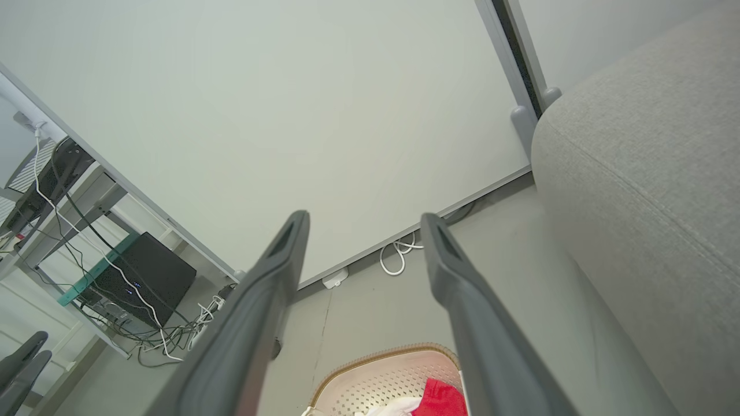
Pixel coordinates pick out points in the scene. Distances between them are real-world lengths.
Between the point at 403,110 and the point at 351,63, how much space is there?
0.16 meters

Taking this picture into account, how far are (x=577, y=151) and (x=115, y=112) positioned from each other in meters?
0.96

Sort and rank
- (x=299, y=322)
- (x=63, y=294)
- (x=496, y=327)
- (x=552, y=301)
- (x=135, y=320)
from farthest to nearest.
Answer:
(x=135, y=320), (x=63, y=294), (x=299, y=322), (x=552, y=301), (x=496, y=327)

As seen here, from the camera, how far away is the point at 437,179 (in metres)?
0.78

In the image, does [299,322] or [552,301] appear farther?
[299,322]

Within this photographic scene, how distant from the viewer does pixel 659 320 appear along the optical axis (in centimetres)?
22.8

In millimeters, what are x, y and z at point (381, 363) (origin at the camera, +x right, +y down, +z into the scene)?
(24, 282, 502)

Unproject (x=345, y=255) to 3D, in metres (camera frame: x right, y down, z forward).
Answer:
(-0.074, 0.162, 0.924)

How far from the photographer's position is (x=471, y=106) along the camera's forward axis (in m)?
0.67

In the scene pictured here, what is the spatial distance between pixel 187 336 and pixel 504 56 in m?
1.71

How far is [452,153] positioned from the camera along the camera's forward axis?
0.74 m

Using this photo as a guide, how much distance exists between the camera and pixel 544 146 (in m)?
0.40

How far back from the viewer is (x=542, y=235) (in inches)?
26.35

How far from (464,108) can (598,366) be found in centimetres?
56.4

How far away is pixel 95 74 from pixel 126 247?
5.117ft

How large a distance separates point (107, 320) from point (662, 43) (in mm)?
2426

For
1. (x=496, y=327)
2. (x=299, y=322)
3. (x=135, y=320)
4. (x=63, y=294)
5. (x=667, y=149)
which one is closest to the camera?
(x=496, y=327)

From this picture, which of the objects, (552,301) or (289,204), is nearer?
(552,301)

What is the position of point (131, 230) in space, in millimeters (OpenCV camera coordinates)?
(-1728, 182, 2011)

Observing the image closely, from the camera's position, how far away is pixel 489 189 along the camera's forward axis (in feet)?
2.60

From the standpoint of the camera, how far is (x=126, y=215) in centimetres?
221.3

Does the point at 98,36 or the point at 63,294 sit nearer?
the point at 98,36

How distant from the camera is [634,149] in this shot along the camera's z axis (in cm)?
26.0
